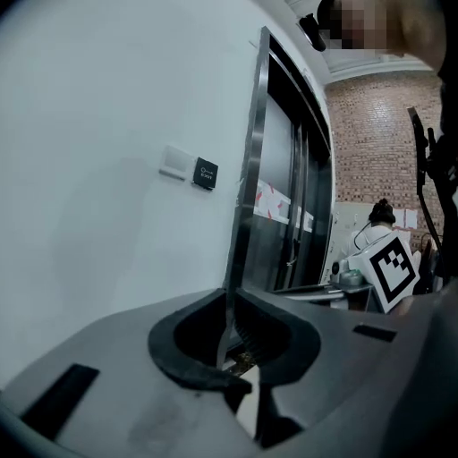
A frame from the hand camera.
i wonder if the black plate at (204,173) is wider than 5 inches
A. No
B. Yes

A.

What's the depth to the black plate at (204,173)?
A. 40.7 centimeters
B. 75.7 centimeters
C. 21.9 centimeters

A.

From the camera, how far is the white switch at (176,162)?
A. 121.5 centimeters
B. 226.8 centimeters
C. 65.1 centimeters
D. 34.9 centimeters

D.

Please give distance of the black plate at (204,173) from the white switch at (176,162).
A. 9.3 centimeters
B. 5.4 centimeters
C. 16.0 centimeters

A.

